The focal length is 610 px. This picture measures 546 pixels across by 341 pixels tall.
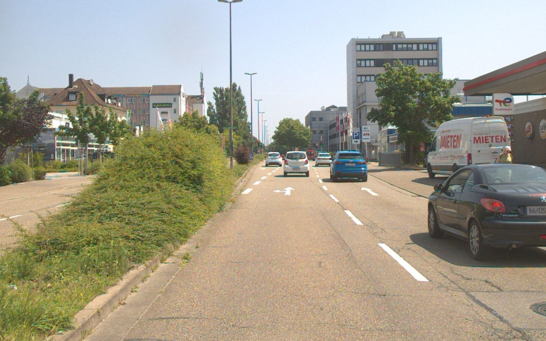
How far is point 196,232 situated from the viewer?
11.6 m

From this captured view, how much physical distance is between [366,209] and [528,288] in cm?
936

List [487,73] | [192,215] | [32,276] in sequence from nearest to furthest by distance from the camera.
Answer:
[32,276]
[192,215]
[487,73]

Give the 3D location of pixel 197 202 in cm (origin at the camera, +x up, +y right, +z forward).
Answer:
(-56, -139, 1133)

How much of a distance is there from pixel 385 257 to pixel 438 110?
39263 millimetres

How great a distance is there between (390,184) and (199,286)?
22261 millimetres

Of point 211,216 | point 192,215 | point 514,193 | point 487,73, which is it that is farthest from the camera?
point 487,73

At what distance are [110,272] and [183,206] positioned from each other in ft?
12.5

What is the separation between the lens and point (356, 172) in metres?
30.8

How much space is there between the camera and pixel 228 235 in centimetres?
1117

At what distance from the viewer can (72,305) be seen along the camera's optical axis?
5.36 m

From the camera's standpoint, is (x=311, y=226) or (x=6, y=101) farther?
(x=6, y=101)

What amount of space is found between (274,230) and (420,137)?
3714 cm

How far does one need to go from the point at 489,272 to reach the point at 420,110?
40.8 metres

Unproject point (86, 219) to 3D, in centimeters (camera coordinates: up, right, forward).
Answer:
(-62, -246, 812)

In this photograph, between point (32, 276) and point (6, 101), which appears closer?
point (32, 276)

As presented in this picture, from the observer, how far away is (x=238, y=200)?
19.2 meters

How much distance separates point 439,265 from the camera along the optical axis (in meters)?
8.27

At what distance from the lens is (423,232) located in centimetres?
1184

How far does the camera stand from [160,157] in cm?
1194

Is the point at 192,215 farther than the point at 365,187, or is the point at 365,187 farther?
the point at 365,187

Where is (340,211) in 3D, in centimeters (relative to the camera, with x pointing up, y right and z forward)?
(-101, 176, 1580)

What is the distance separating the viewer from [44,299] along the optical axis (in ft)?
16.2
